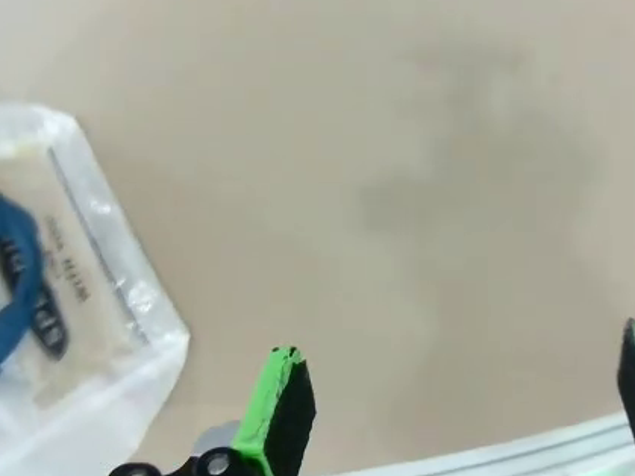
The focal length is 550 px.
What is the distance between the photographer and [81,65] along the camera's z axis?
0.490m

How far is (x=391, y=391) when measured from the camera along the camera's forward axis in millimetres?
464

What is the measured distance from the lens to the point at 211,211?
0.477 m

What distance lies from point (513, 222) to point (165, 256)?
0.305 m

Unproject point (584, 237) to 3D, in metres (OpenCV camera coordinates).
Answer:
(0.211, 0.000, 0.405)

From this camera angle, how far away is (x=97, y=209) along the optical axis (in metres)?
0.470

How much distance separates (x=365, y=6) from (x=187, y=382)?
37.5 centimetres

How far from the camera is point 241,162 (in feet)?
1.520

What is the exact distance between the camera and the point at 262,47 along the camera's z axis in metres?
0.443

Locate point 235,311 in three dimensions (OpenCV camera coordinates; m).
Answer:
(-0.073, 0.065, 0.486)

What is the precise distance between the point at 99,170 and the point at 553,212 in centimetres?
40.1

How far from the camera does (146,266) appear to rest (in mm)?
490

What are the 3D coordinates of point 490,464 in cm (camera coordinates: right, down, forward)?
(21.4, 28.9, 63.6)

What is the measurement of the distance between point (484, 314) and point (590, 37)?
0.791ft

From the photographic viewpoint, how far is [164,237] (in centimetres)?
49.2

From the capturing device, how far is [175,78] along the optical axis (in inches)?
18.39

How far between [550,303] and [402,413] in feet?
0.522

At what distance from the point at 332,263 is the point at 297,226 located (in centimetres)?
4.2
